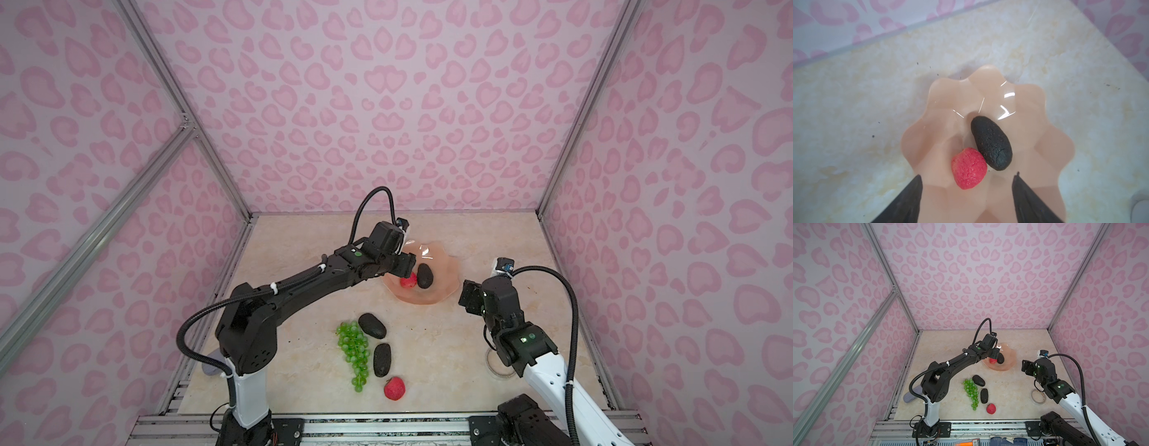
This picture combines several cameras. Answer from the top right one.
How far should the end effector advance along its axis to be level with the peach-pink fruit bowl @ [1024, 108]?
~5.8 inches
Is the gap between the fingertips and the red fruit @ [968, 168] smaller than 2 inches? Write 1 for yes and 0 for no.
0
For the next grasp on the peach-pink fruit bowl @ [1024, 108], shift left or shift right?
Right
